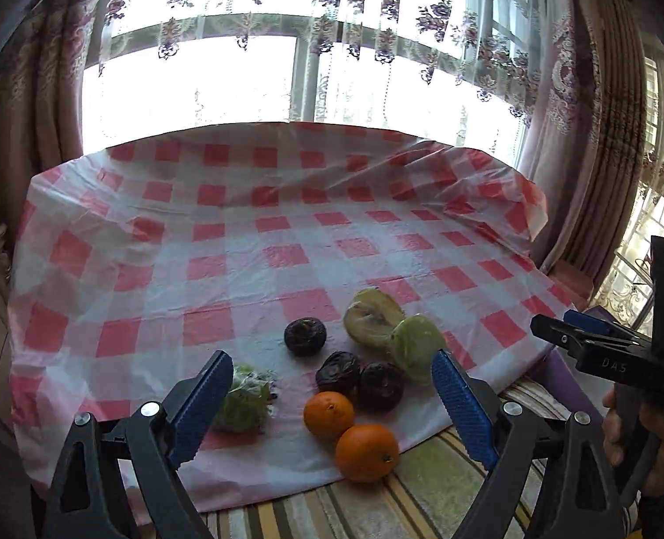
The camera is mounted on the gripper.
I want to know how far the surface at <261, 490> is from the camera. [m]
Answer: The camera is 0.135 m from the surface at <261, 490>.
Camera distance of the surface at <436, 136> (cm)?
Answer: 80.2 cm.
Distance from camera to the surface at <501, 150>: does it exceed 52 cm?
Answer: yep
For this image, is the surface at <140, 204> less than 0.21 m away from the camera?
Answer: nope
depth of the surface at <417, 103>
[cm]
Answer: 71.5 cm, roughly.
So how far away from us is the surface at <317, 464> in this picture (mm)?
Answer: The camera is 160 mm from the surface at <317, 464>.
